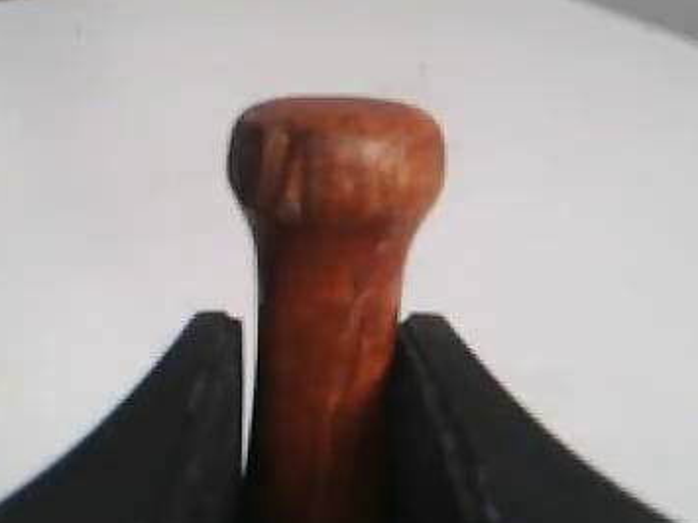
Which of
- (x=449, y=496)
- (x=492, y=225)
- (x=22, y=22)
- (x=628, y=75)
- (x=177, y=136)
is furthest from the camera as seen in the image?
(x=22, y=22)

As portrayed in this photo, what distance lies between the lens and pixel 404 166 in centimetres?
10.3

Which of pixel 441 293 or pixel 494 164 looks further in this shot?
pixel 494 164

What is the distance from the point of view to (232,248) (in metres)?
0.481

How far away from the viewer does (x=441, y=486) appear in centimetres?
8.0

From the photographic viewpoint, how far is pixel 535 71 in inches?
26.87

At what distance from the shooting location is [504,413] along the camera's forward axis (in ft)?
0.302

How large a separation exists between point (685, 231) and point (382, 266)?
0.422 metres

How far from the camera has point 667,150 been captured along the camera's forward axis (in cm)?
57.5

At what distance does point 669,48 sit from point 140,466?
28.08 inches

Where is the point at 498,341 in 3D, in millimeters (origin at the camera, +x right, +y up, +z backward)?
(63, -33, -417)

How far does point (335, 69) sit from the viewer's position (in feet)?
2.261

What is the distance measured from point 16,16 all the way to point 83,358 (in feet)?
1.632

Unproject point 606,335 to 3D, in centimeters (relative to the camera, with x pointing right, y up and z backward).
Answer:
(10.8, -3.0, -42.0)

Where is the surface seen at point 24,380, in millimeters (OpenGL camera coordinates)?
(-131, -48, -394)

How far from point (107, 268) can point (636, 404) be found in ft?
0.803

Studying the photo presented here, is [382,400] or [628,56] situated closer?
[382,400]

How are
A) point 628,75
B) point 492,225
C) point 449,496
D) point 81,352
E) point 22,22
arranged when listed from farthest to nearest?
point 22,22 → point 628,75 → point 492,225 → point 81,352 → point 449,496

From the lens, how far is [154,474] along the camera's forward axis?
0.261 ft

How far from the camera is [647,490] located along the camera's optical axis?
346 millimetres

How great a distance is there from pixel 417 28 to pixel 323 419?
27.41 inches

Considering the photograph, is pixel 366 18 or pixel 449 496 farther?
pixel 366 18
